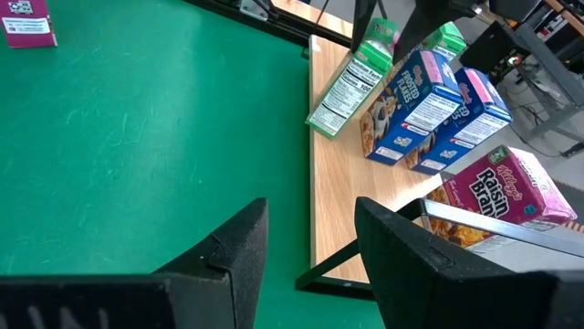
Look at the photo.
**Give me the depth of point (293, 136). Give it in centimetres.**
around 41.1 cm

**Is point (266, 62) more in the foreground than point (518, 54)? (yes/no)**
yes

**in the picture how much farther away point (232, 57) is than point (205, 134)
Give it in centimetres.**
around 10.2 cm

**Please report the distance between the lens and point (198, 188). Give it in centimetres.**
around 31.5 cm

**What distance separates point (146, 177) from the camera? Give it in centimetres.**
around 30.0 cm

